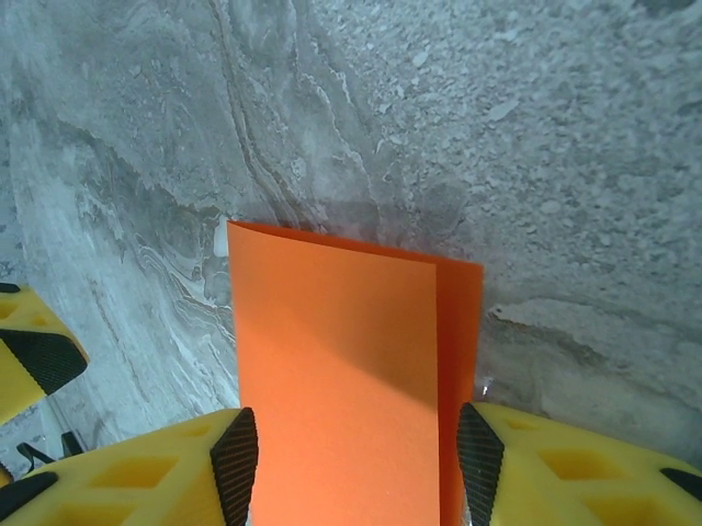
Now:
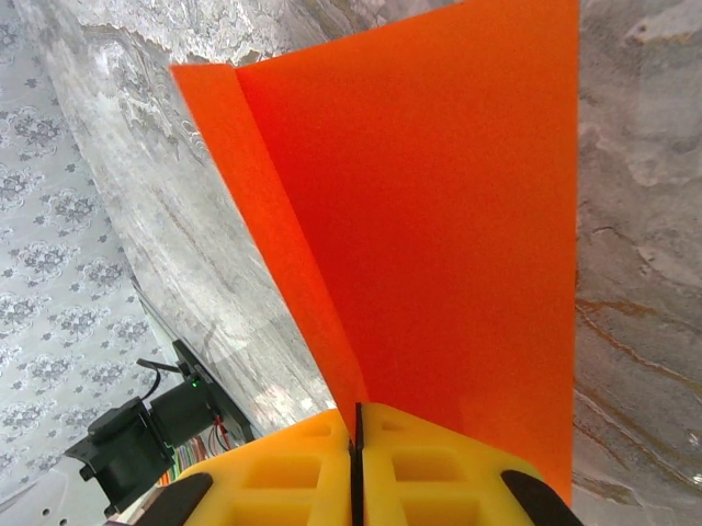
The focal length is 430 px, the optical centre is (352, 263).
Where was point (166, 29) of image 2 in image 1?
[141, 157]
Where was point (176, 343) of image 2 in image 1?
[65, 435]
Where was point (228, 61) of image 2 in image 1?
[191, 205]
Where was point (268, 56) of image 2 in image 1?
[227, 216]
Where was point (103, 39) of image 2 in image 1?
[77, 139]
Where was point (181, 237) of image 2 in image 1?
[104, 331]
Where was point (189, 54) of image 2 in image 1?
[156, 184]
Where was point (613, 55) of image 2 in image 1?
[480, 319]
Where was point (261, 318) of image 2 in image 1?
hidden
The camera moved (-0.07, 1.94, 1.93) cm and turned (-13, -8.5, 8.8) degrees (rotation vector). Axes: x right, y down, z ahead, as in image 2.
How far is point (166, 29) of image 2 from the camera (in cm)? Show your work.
In image 1: (141, 157)
Lens distortion: small
Without the rotation = (141, 157) rotated by (13, 8.5, -8.8) degrees = (182, 87)
Shift in y = 87 - 29 = 58 px
Pixels from centre = 87 - 263 = -176 px
Depth = (focal length · move down - pixels from centre · move ahead) / shift = (430 · 1.94 - (-176) · 1.93) / 58 = (834.2 - (-339.68)) / 58 = 1173.88 / 58 = 20.2 cm
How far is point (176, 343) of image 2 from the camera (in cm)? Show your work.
In image 1: (65, 435)
Lens distortion: small
Without the rotation = (65, 435) rotated by (13, 8.5, -8.8) degrees = (182, 352)
Shift in y = 352 - 343 = 9 px, too small to triangulate
Depth ≈ 56.9 cm
